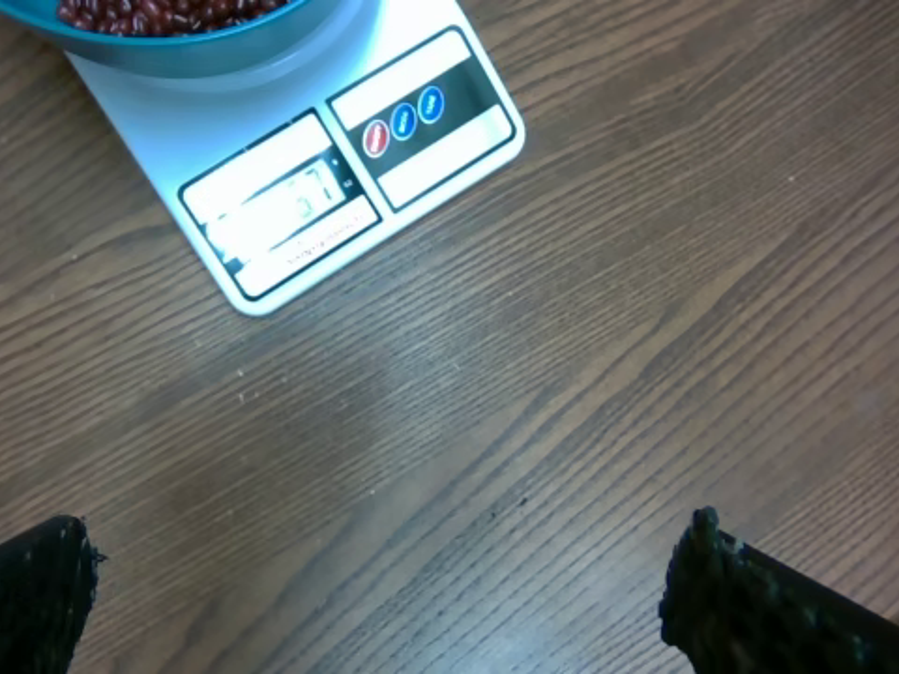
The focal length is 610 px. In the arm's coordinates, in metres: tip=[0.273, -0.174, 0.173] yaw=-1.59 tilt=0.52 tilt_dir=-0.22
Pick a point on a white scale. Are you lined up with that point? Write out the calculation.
White scale: pixel (300, 152)
Where the gripper would land: (343, 431)
Error right in the image ≈ -0.021 m
Error up in the image ≈ 0.120 m
Image right, in the arm's axes = (cos(yaw), sin(yaw)) = (cos(-1.59), sin(-1.59)) = (-0.019, -1.000)
Image up, in the arm's axes = (-sin(yaw), cos(yaw)) = (1.000, -0.019)
Move = error right × image right + error up × image up = -0.021 × (-0.019, -1.000) + 0.120 × (1.000, -0.019) = (0.120, 0.019) m
Target = tip + move = (0.273, -0.174) + (0.120, 0.019) = (0.393, -0.155) m
Distance to move = √(0.120² + 0.019²) = 0.121 m
Lined up (within 0.02 m)? 0.121 ≥ 0.02, so no
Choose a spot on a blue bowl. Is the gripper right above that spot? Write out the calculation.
Blue bowl: pixel (208, 55)
Where the gripper would land: (343, 431)
Error right in the image ≈ -0.051 m
Error up in the image ≈ 0.134 m
Image right, in the arm's axes = (cos(yaw), sin(yaw)) = (cos(-1.59), sin(-1.59)) = (-0.019, -1.000)
Image up, in the arm's axes = (-sin(yaw), cos(yaw)) = (1.000, -0.019)
Move = error right × image right + error up × image up = -0.051 × (-0.019, -1.000) + 0.134 × (1.000, -0.019) = (0.135, 0.048) m
Target = tip + move = (0.273, -0.174) + (0.135, 0.048) = (0.408, -0.126) m
Distance to move = √(0.135² + 0.048²) = 0.143 m
Lined up (within 0.02 m)? 0.143 ≥ 0.02, so no
